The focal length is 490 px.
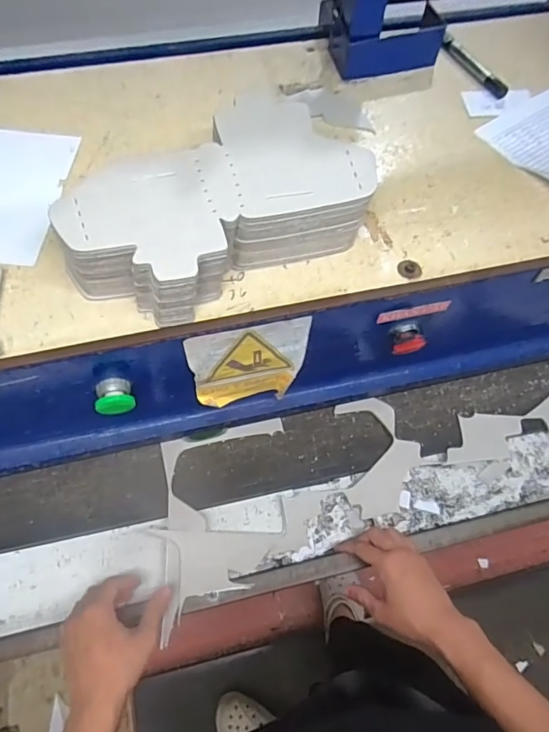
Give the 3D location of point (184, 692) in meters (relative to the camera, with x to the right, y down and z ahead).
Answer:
(-0.241, 0.875, 1.307)

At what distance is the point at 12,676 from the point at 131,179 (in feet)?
5.36

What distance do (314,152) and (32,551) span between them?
588 mm

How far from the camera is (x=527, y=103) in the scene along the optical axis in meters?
0.64

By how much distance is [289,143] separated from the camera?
470mm

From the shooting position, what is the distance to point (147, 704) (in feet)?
4.22

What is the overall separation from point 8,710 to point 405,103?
1827mm

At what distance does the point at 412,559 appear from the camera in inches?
22.13

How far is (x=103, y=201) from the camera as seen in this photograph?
0.43 m

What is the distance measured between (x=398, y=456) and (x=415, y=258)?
0.29 meters

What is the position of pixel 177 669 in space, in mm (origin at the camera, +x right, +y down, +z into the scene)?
(-264, 831, 1330)

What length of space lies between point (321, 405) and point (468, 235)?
27.1cm

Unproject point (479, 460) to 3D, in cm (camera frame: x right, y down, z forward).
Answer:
(28.7, 13.3, 68.2)

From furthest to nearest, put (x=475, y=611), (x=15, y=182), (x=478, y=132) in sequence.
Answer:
(x=475, y=611)
(x=478, y=132)
(x=15, y=182)

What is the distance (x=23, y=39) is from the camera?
1298 mm

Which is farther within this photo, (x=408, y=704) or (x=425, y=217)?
(x=425, y=217)

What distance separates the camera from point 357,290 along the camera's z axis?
1.591 ft

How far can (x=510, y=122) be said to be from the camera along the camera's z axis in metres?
0.62

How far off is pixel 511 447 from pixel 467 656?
1.036ft

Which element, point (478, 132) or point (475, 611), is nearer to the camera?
point (478, 132)

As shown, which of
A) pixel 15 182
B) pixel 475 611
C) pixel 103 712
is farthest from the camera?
pixel 475 611

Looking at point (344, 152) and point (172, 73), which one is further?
point (172, 73)

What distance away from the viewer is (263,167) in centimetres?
45.7
